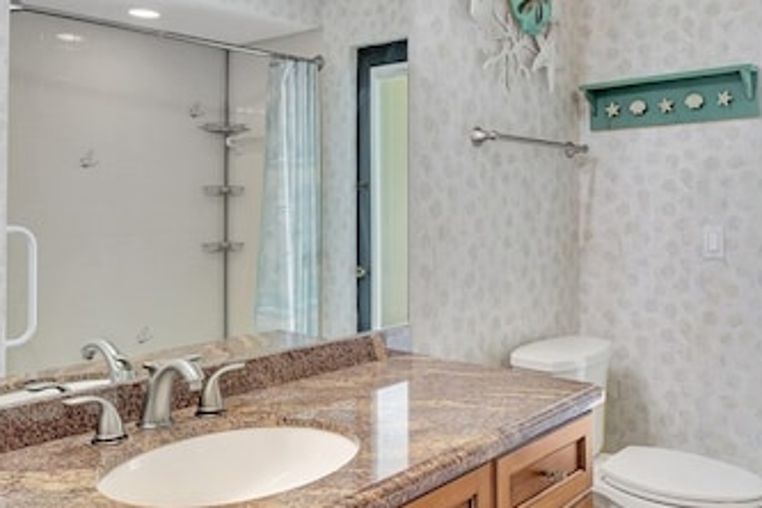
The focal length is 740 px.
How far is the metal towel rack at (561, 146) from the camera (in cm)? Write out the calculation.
Edges: (468, 135), (588, 152)
Actual size ≈ 38.6 cm
Size in pixels = √((588 - 468)² + (152 - 135)²) = 121 px
Distance = focal length · actual size / size in pixels = 740 · 38.6 / 121 = 236.1 cm
